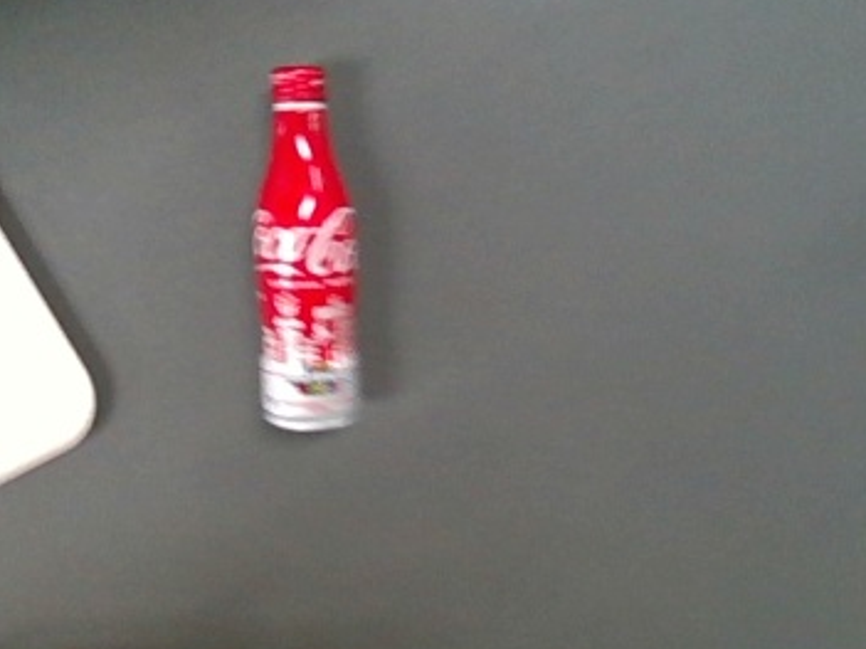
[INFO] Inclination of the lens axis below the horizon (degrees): 79 deg
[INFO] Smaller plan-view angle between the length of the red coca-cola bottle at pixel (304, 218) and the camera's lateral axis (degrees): 90 deg
